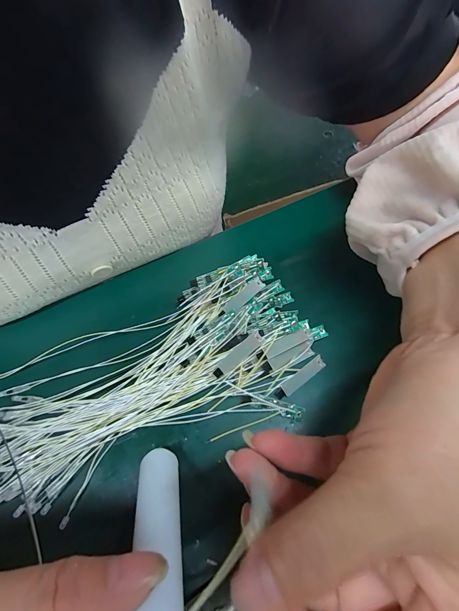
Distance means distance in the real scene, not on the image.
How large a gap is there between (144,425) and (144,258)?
0.12 metres

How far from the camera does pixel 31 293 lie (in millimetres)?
209

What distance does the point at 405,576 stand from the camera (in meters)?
0.10

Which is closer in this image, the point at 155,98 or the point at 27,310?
the point at 155,98

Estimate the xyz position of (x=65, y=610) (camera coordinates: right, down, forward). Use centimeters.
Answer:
(-4.5, 8.4, 8.4)

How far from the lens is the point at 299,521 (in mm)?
89

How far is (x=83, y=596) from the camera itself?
87 millimetres

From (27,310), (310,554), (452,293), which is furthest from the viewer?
(27,310)

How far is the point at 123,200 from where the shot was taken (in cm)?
19.9

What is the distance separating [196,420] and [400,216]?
0.537ft

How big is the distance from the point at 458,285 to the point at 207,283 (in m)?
0.14

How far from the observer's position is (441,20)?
0.17 m

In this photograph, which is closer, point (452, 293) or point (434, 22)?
point (452, 293)

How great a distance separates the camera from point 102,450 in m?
0.18

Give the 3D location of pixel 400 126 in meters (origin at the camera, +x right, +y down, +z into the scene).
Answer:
(0.113, -0.118, 0.203)

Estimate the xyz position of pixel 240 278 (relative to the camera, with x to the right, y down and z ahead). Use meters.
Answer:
(0.007, -0.018, 0.205)

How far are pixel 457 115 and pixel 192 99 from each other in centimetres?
16.4

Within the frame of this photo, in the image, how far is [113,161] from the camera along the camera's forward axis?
18.1 cm

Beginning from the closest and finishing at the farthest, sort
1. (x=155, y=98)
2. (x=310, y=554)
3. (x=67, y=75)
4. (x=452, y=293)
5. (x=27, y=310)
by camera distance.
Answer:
(x=310, y=554)
(x=452, y=293)
(x=67, y=75)
(x=155, y=98)
(x=27, y=310)

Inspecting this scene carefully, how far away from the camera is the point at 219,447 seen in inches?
7.09

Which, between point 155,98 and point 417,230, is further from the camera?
point 155,98

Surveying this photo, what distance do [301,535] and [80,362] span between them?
0.574 feet

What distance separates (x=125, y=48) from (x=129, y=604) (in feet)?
0.73
